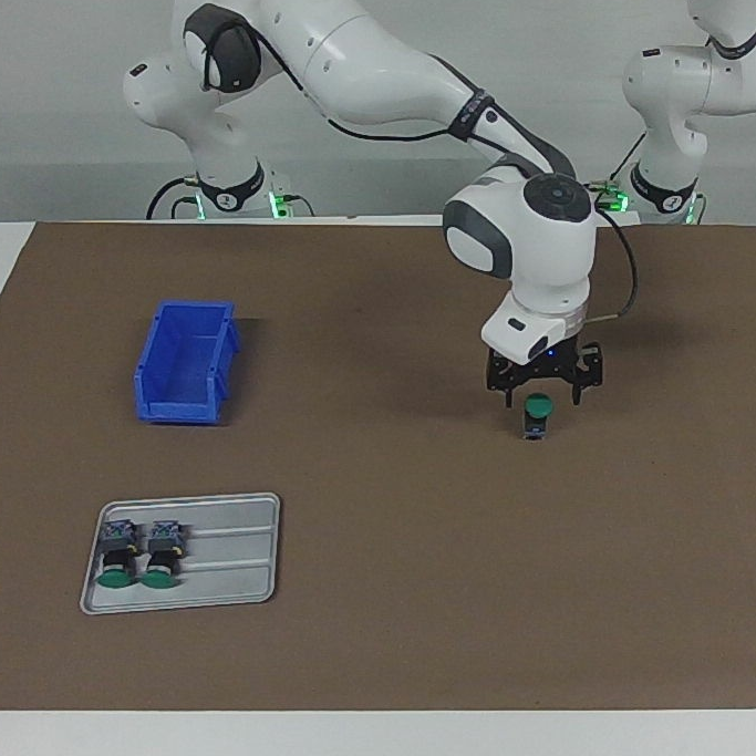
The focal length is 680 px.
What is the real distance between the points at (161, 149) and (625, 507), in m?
1.553
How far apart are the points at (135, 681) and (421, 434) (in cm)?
46.4
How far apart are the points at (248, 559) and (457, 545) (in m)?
0.271
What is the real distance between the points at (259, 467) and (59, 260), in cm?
55.8
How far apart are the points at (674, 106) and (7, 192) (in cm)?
179.0
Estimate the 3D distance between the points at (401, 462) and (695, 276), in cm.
60.9
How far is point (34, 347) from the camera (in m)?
1.067
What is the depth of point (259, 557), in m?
0.880
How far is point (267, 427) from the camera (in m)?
0.993
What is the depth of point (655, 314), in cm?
112.7
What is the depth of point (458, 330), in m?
1.104
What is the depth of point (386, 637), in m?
0.829
